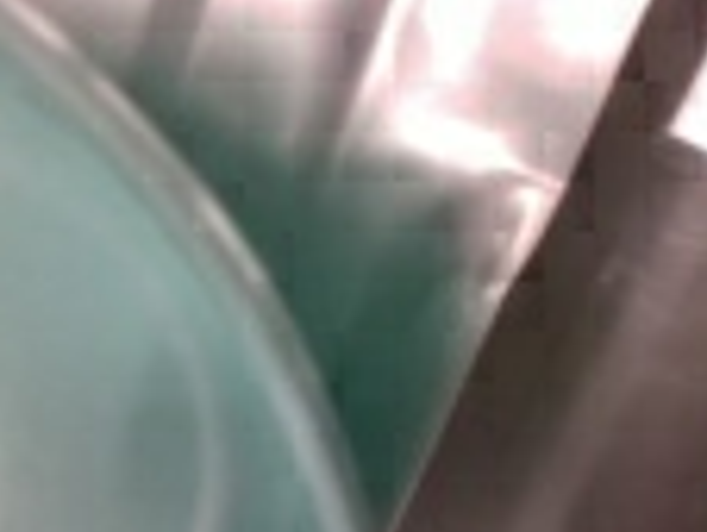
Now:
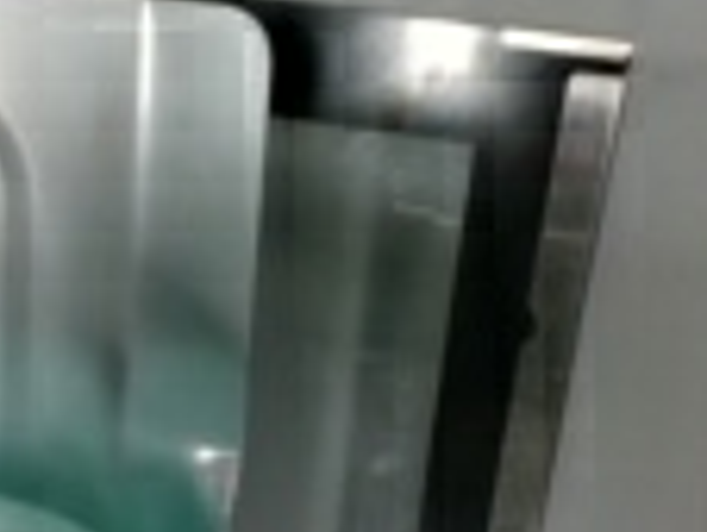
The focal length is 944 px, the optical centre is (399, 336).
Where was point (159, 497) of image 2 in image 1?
[379, 230]
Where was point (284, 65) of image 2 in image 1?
out of view
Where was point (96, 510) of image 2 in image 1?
[263, 218]
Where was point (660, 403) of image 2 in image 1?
out of view
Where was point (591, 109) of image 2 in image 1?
out of view
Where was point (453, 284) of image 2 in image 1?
out of view
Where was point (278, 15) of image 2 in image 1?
out of view
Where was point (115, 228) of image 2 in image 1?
out of view
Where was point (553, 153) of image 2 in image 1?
out of view
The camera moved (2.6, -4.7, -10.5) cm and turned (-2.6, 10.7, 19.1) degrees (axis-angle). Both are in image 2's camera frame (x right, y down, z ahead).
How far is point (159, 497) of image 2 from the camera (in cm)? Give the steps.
Match in image 1: (379, 230)
Lens distortion: small
With the camera's turn undone = (379, 230) rotated by (2.6, -10.7, -19.1) degrees = (160, 226)
Disparity in y = 226 - 497 = -271 px
Pixels from centre = 226 - 336 = -110 px
Depth = (focal length · move down - pixels from centre · move ahead) / disparity = (944 · (-4.7) - (-110) · (-10.5)) / (-271) = (-4436.8 - 1155) / (-271) = -5591.8 / (-271) = 20.6 cm
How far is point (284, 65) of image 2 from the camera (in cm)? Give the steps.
Match in image 1: out of view, so can't triangulate
Estimated depth ≈ 20.7 cm
